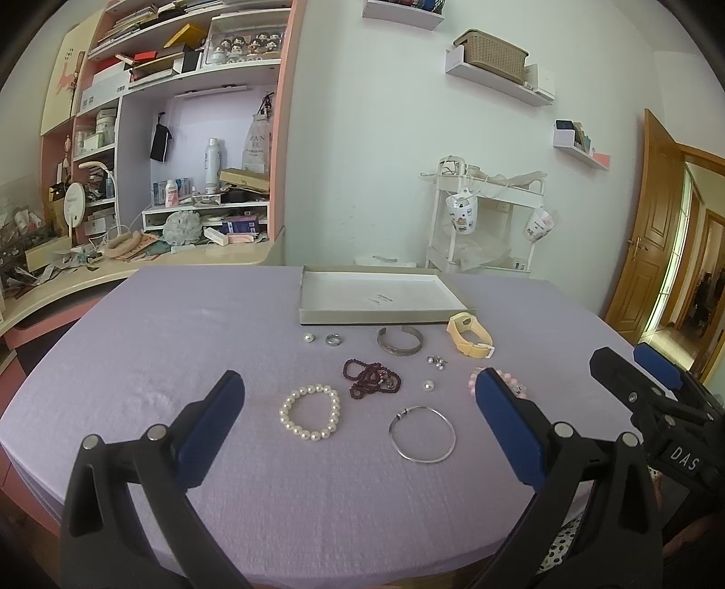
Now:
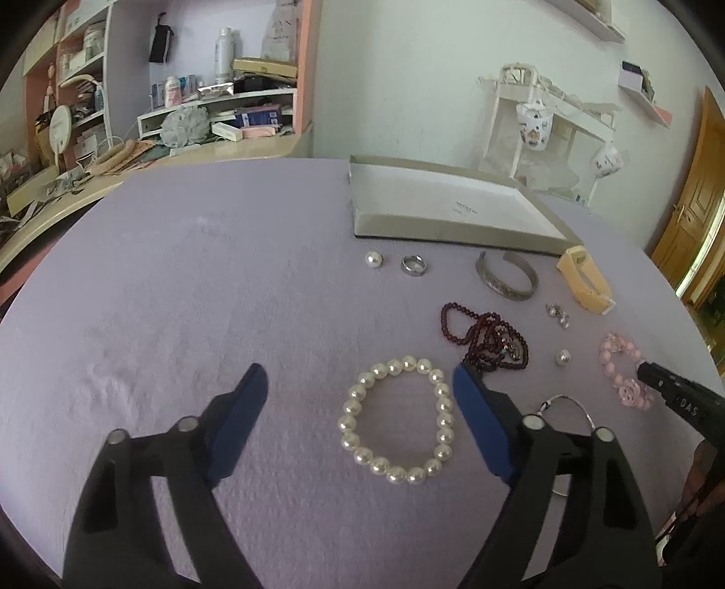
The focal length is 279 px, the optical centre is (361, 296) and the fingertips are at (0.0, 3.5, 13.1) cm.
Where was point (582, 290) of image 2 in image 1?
[461, 343]
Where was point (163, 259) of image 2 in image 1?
[182, 334]
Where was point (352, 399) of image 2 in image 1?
[287, 402]
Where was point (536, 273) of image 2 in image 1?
[424, 336]
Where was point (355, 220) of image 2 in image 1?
[299, 314]
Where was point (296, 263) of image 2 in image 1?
[263, 340]
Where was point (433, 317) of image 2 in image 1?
[339, 367]
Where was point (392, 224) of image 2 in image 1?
[322, 316]
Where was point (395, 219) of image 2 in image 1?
[324, 313]
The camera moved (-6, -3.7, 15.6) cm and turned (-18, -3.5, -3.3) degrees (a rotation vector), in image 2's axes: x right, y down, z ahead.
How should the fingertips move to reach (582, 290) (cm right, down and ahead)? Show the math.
In image 1: (461, 343)
Lens distortion: too large to triangulate
Depth ≈ 22.0 cm
Right of the camera ≈ 22.8 cm
Down from the camera ≈ -0.6 cm
Offset = (right, down, depth) - fingertips = (22.8, -0.6, 22.0) - (0.0, 3.5, 13.1) = (22.8, -4.1, 8.9) cm
Would closing now pinch that exact spot? no
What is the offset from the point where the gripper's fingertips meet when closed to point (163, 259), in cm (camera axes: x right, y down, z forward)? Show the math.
In image 1: (182, 334)
Lens distortion: too large to triangulate
Depth ≈ 21.1 cm
Right of the camera ≈ -18.5 cm
Down from the camera ≈ -3.4 cm
Offset = (right, down, depth) - fingertips = (-18.5, -3.4, 21.1) - (0.0, 3.5, 13.1) = (-18.5, -6.9, 8.0) cm
Would closing now pinch that exact spot? no
